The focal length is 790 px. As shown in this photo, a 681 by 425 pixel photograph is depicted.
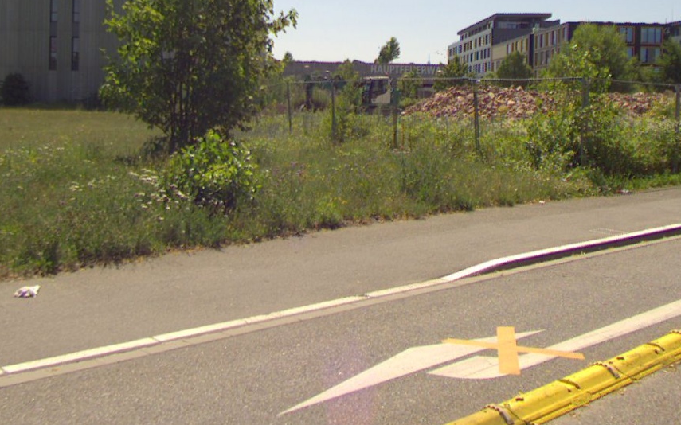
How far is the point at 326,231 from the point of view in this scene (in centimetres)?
906

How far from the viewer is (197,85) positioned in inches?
628

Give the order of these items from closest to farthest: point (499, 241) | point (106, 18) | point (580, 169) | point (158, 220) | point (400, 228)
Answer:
1. point (158, 220)
2. point (499, 241)
3. point (400, 228)
4. point (580, 169)
5. point (106, 18)

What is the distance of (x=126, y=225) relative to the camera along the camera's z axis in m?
7.51

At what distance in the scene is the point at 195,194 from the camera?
8.46 m

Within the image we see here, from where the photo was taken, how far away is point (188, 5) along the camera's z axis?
15.9 meters

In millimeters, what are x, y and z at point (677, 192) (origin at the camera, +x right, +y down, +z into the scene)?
(5837, -368, 14221)

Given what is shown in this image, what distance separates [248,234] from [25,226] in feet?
7.38

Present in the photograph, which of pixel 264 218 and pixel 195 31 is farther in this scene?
pixel 195 31

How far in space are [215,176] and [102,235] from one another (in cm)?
185

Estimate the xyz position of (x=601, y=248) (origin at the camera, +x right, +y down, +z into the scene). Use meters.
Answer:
(2.84, 0.36, 8.98)

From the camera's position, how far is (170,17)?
15.3 m

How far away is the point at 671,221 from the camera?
10.7 metres

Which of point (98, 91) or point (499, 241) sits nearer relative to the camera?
point (499, 241)

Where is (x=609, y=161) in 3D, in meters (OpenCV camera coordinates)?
(4.97, -0.94, 14.99)

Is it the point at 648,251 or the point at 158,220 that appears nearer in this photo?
the point at 158,220

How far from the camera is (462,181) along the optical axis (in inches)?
477

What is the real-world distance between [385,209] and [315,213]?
1.13 m

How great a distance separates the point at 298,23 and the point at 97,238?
990 cm

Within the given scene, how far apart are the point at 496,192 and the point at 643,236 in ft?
8.70

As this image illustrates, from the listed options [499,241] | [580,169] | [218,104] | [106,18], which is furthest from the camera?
[106,18]

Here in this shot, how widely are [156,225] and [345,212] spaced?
271cm

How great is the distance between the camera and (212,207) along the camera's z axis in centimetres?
876
